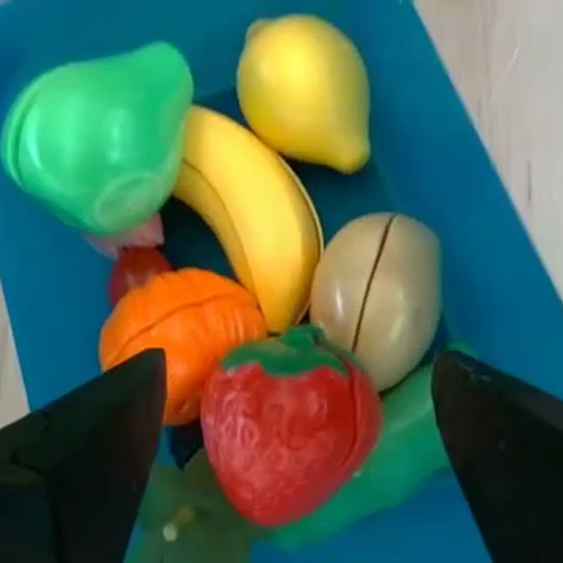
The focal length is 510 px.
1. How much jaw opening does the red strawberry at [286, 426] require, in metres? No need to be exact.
Somewhere near 0.04 m.
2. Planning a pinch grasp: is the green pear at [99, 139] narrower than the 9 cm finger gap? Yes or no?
Yes
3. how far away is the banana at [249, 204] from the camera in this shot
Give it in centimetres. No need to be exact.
The camera is 16 cm from the banana at [249, 204].
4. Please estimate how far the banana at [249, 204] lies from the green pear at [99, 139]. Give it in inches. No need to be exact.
It comes to 2 in.
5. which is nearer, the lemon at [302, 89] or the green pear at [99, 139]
The green pear is closer.
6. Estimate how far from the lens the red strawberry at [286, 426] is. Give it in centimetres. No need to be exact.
Maybe 11 cm.
